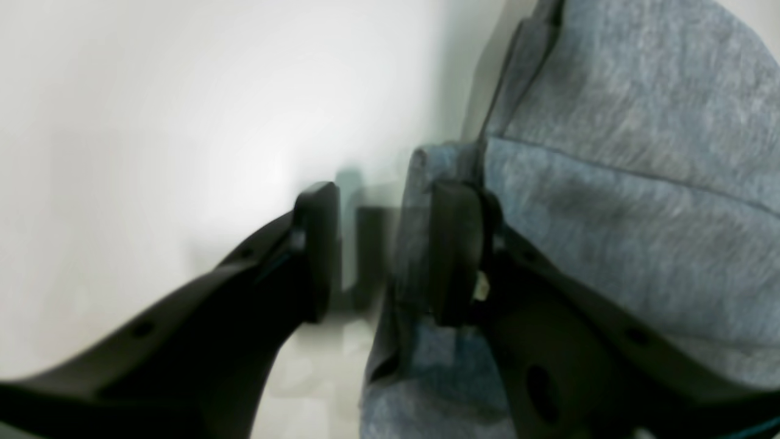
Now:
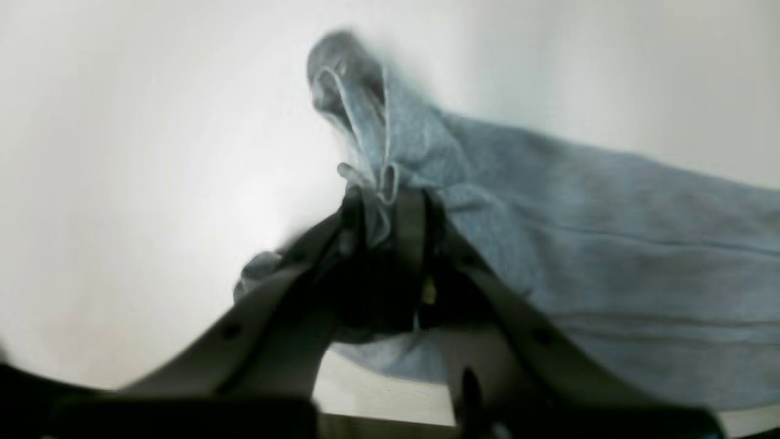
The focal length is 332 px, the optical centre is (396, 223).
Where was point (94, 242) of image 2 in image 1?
[49, 258]
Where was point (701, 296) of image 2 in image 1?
out of view
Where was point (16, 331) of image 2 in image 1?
out of view
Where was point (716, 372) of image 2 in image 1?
out of view
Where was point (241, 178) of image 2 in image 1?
[257, 180]
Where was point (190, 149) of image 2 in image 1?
[183, 132]
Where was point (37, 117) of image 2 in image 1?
out of view
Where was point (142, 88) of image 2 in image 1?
[109, 33]
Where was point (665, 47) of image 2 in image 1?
out of view
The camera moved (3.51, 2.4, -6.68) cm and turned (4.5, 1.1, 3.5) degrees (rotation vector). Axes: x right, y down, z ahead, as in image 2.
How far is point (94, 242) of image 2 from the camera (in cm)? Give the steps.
Match in image 1: (49, 258)
Lens distortion: small
Corrected for the turn = (49, 258) rotated by (-4.5, -1.1, -3.5) degrees = (34, 308)
Parallax in y = 308 - 242 = 66 px
Pixels from centre = 308 - 223 = 85 px
Depth = (focal length × move down - pixels from centre × move ahead) / parallax = (332 × 2.4 - 85 × (-6.68)) / 66 = (796.8 - (-567.8)) / 66 = 1364.6 / 66 = 20.7 cm
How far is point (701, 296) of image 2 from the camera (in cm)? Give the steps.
Match in image 1: out of view, so can't triangulate
Depth by eye ≈ 19.8 cm
